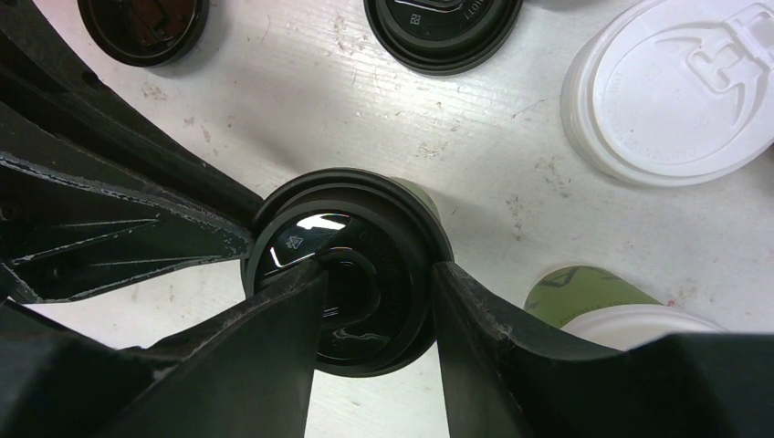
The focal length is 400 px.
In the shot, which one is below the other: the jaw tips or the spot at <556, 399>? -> the spot at <556, 399>
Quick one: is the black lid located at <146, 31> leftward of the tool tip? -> yes
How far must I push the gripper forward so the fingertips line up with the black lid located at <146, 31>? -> approx. 191 millimeters
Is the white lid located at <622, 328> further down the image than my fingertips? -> yes
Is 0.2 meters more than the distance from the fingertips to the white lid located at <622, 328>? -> yes
